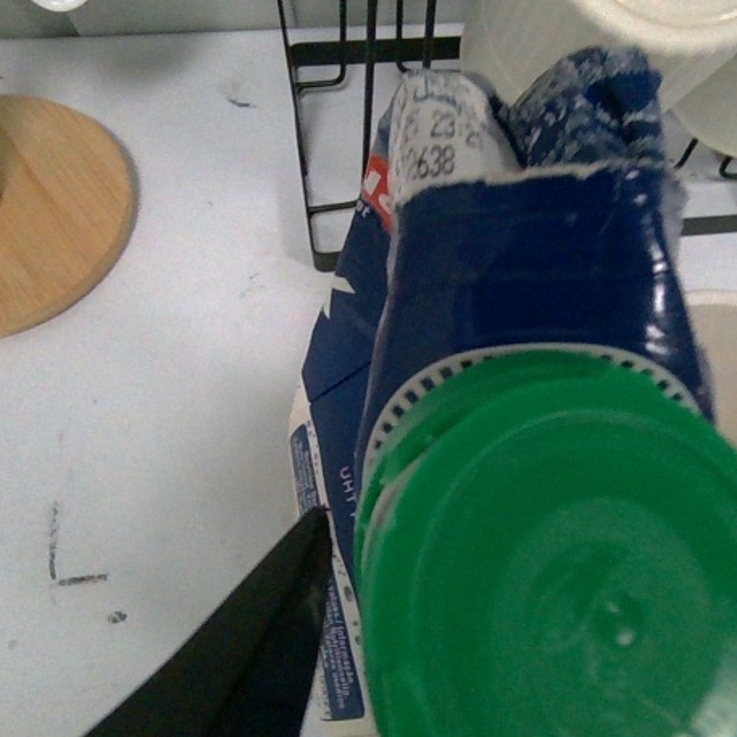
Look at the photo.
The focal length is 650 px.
left/right distance from the fingertips to the wooden mug tree @ 18,183 Left: 7.2 inches.
What left-right and up-down translation of the end effector aligns it with the rack @ 353,49, leaving depth alone? Left: 1.7 inches; up: 2.0 inches.
Quick check: fingertips to the wooden mug tree @ 18,183, along the approach axis, how far? 8.0 inches.
